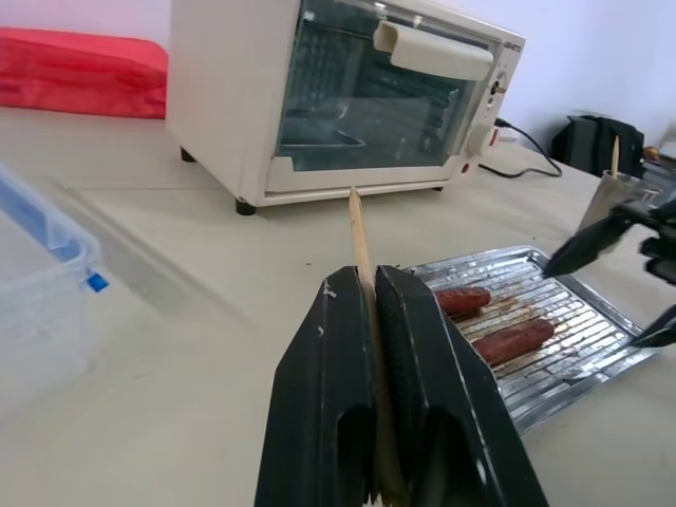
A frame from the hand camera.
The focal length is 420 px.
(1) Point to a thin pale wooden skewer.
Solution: (359,238)
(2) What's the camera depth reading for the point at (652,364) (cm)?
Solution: Approx. 29.6 centimeters
